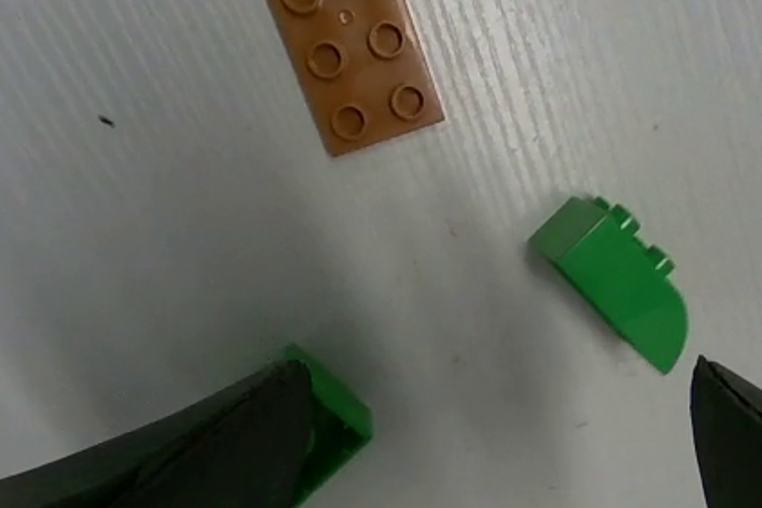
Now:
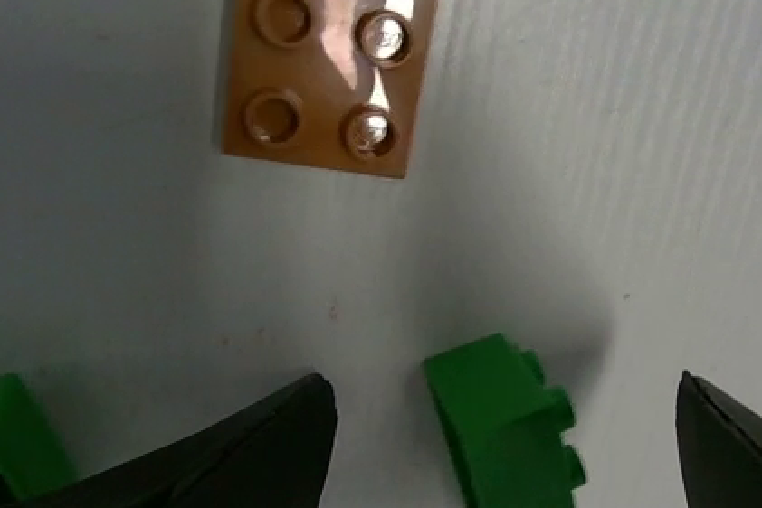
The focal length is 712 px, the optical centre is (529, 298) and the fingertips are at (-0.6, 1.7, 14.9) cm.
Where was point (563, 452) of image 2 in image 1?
[650, 253]
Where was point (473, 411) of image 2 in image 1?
[576, 256]
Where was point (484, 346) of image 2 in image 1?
[564, 210]
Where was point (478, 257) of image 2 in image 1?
[528, 149]
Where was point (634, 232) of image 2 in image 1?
[633, 78]
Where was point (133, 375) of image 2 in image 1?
[352, 322]
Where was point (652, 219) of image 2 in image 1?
[642, 63]
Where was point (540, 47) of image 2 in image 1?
out of view
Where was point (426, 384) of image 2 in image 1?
[538, 254]
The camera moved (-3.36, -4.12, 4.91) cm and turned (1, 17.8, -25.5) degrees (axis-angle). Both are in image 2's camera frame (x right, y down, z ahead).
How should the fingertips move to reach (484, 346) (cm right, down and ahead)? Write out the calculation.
Same point in image 1: (564, 210)
Lens distortion: small
Corrected for the turn = (564, 210) rotated by (-1, -17.8, 25.5) degrees = (379, 195)
Shift in y = 195 - 346 = -151 px
Pixels from centre = 195 - 298 = -103 px
Depth = (focal length × move down - pixels from centre × move ahead) / shift = (712 × (-4.12) - (-103) × 4.91) / (-151) = (-2933.44 - (-505.73)) / (-151) = -2427.71 / (-151) = 16.1 cm
Right of the camera = (x - centre x) × depth / focal length = (484 - 529) × 16.1 / 712 = -1.0 cm
Down from the camera = (y - centre y) × depth / focal length = (346 - 298) × 16.1 / 712 = 1.1 cm
Offset = (right, down, depth) - fingertips = (-1.0, 1.1, 16.1) - (-0.6, 1.7, 14.9) = (-0.4, -0.6, 1.2) cm
Between the fingers? maybe
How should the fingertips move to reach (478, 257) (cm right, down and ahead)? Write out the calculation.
Same point in image 1: (528, 149)
Lens distortion: small
Corrected for the turn = (528, 149) rotated by (-1, -17.8, 25.5) degrees = (373, 121)
Shift in y = 121 - 257 = -136 px
Pixels from centre = 121 - 298 = -177 px
Depth = (focal length × move down - pixels from centre × move ahead) / shift = (712 × (-4.12) - (-177) × 4.91) / (-136) = (-2933.44 - (-869.07)) / (-136) = -2064.37 / (-136) = 15.2 cm
Right of the camera = (x - centre x) × depth / focal length = (478 - 529) × 15.2 / 712 = -1.1 cm
Down from the camera = (y - centre y) × depth / focal length = (257 - 298) × 15.2 / 712 = -0.9 cm
Offset = (right, down, depth) - fingertips = (-1.1, -0.9, 15.2) - (-0.6, 1.7, 14.9) = (-0.5, -2.6, 0.3) cm
Between the fingers? no
